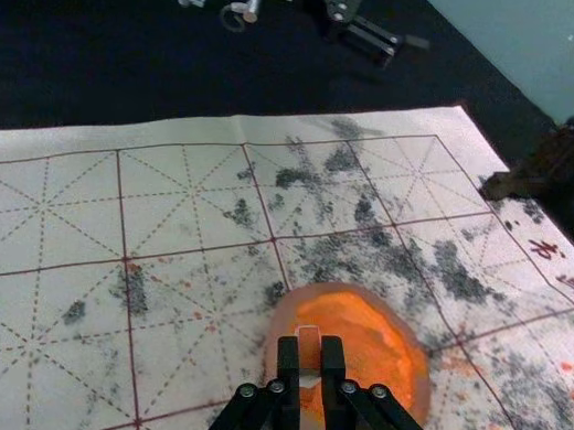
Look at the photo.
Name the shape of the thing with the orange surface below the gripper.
Round
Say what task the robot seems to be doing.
The robot seems to be dipping or pressing a small block into an orange pad, perhaps to stamp the paper.
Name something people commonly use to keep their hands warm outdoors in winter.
Gloves or mittens
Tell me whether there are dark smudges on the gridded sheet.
Yes, the gridded sheet has dark smudges on it.
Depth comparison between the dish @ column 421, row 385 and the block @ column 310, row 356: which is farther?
dish
